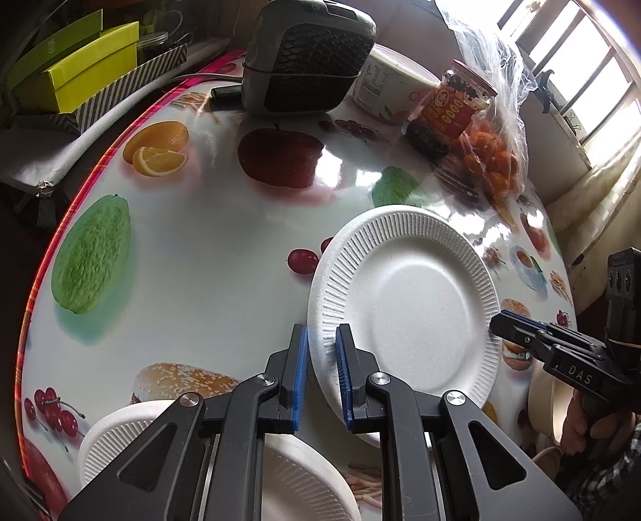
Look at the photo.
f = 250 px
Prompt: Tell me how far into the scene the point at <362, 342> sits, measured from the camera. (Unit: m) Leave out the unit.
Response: 0.13

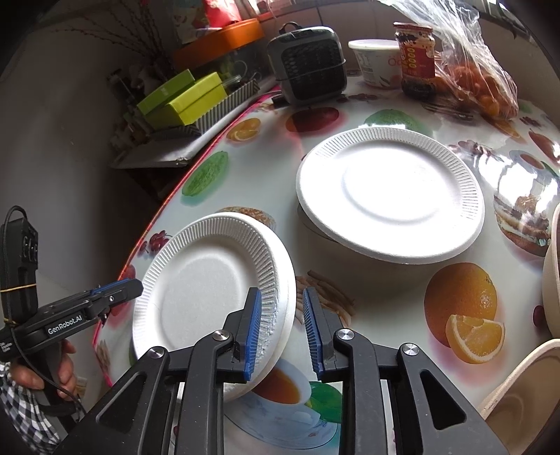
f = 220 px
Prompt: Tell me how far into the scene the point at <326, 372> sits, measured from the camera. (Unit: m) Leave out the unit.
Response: 0.06

